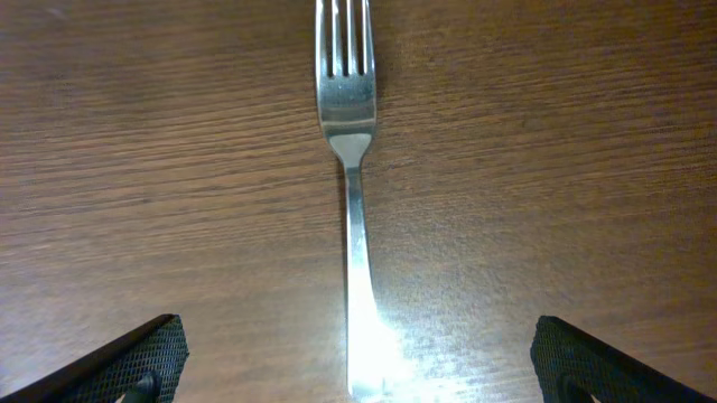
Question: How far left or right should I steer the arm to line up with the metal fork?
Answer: Left by 0.5 centimetres.

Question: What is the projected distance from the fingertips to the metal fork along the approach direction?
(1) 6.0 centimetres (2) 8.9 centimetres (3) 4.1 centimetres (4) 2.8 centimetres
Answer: (2)

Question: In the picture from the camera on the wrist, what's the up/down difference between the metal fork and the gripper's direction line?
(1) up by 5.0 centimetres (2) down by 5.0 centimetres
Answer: (1)

